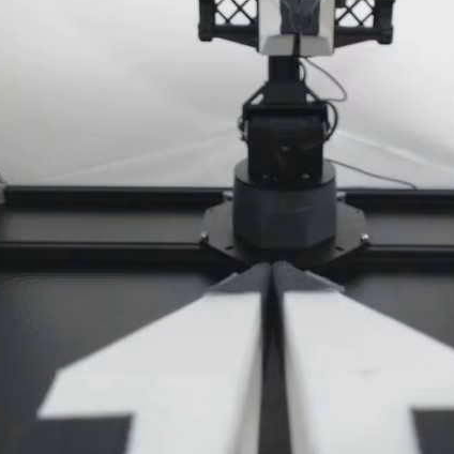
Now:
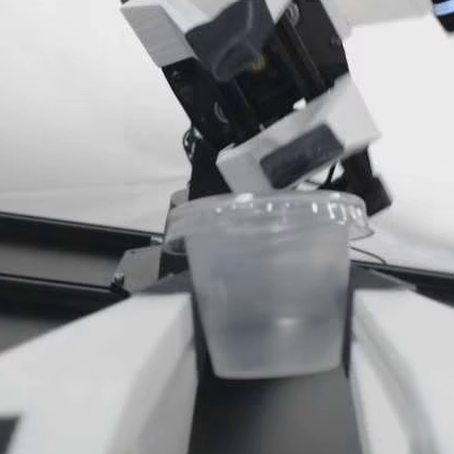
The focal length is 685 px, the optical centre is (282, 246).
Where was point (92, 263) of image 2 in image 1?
[181, 222]
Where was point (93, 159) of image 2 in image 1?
[167, 128]
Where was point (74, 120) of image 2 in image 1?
[147, 99]
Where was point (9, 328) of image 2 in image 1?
[133, 285]
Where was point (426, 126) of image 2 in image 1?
[439, 67]
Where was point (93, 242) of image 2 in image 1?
[179, 202]
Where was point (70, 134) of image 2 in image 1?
[145, 111]
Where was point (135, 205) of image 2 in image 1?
[206, 160]
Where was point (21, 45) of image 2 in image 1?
[97, 47]
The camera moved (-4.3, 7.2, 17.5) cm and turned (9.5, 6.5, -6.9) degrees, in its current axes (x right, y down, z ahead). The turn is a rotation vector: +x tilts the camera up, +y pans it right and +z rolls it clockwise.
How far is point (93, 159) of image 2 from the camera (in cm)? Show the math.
In image 1: (167, 128)
Lens distortion: small
With the camera's turn undone = (167, 128) rotated by (-9.5, -6.5, 6.9) degrees = (96, 223)
Disparity in y = 223 - 159 = 64 px
Pixels from centre = 223 - 246 = -23 px
Depth = (focal length * move down - pixels from centre * move ahead) / disparity = (685 * 7.2 - (-23) * 17.5) / 64 = (4932 - (-402.5)) / 64 = 5334.5 / 64 = 83.4 cm
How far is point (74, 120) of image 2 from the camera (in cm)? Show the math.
In image 1: (147, 99)
Lens distortion: small
With the camera's turn undone = (147, 99) rotated by (-9.5, -6.5, 6.9) degrees = (80, 192)
Disparity in y = 192 - 120 = 72 px
Pixels from centre = 192 - 246 = -54 px
Depth = (focal length * move down - pixels from centre * move ahead) / disparity = (685 * 7.2 - (-54) * 17.5) / 72 = (4932 - (-945)) / 72 = 5877 / 72 = 81.6 cm
